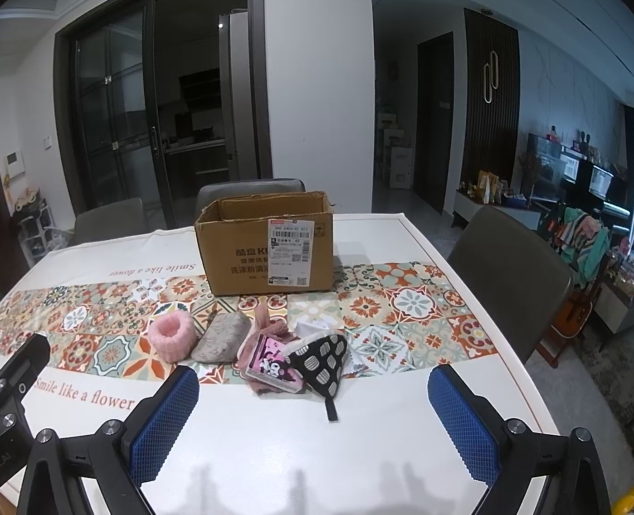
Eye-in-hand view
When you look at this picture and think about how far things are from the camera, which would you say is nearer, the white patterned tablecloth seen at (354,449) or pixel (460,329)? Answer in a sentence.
In the comparison between the white patterned tablecloth seen at (354,449) and pixel (460,329), the closer to the camera is the white patterned tablecloth seen at (354,449).
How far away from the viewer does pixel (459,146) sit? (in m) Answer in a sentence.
Relative to the camera, pixel (459,146) sits at a depth of 2.310 m.
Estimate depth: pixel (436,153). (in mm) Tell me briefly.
The camera is separated from pixel (436,153) by 2829 mm.
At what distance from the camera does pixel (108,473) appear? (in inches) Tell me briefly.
Pixel (108,473) appears at a camera distance of 1.5 in.
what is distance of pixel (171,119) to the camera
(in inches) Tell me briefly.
Pixel (171,119) appears at a camera distance of 123.8 in.
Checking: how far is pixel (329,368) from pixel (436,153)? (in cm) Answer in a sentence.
The real-world distance between pixel (329,368) and pixel (436,153) is approximately 314.7 cm.
